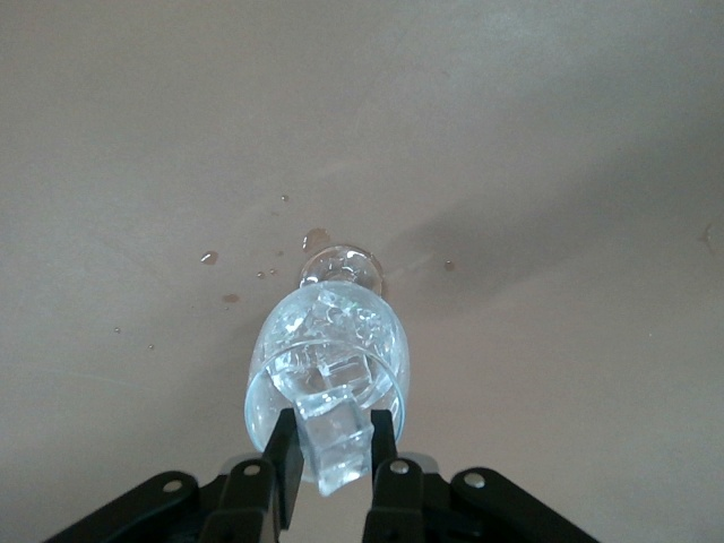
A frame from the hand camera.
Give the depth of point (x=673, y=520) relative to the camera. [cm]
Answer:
42.0 centimetres
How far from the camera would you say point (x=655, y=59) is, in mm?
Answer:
326 millimetres
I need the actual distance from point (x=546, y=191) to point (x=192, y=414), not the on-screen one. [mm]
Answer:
357 millimetres
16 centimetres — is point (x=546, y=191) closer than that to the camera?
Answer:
No
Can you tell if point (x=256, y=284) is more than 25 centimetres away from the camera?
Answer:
Yes
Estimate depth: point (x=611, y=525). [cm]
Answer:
42.0 centimetres
